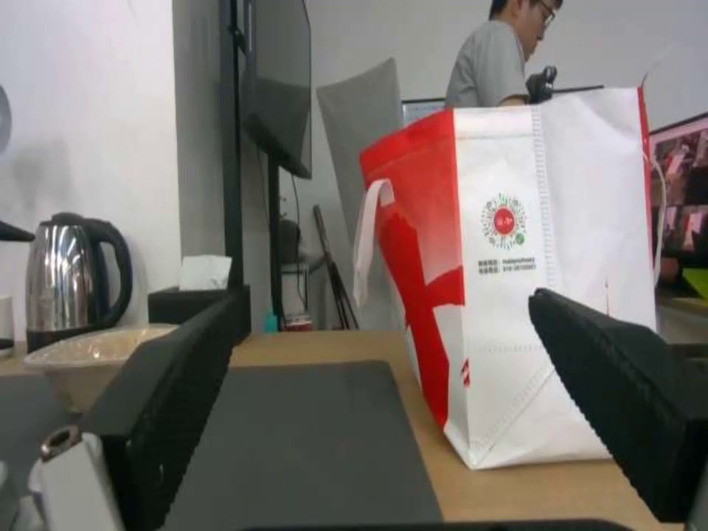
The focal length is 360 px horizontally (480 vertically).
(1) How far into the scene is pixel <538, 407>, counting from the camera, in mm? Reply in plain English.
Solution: The z-distance from the camera to pixel <538, 407> is 372 mm.
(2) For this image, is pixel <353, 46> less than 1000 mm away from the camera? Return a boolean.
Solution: false
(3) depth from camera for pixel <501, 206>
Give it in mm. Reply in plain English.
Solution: From the lens, pixel <501, 206> is about 374 mm away.
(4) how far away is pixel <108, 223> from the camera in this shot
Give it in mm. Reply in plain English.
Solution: Seen from the camera, pixel <108, 223> lies at a depth of 824 mm.
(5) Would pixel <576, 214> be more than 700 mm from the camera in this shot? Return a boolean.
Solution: false
